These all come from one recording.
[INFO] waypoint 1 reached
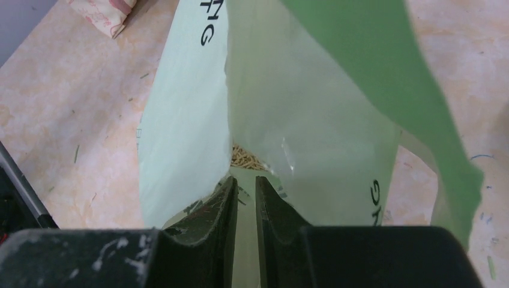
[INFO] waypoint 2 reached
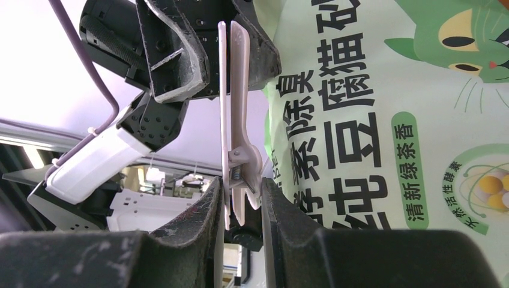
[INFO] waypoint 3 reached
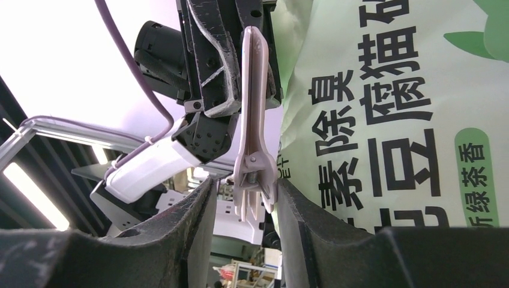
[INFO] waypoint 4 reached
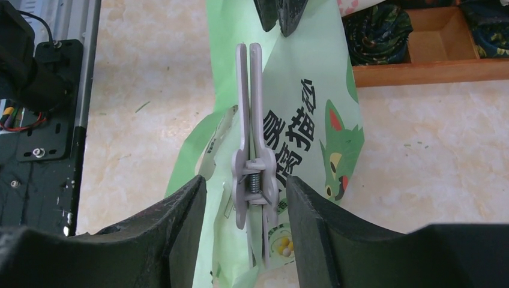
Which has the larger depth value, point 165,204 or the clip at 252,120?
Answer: The clip at 252,120.
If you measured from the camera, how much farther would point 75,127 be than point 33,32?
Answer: 6.7 centimeters.
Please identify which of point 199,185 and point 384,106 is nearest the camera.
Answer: Point 199,185.
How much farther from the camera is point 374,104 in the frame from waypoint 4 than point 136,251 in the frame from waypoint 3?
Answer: 32.7 centimeters.
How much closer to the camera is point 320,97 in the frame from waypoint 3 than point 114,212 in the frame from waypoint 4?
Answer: 19.9 centimeters.
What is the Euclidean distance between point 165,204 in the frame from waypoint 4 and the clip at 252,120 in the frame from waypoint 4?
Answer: 7.6 centimeters.
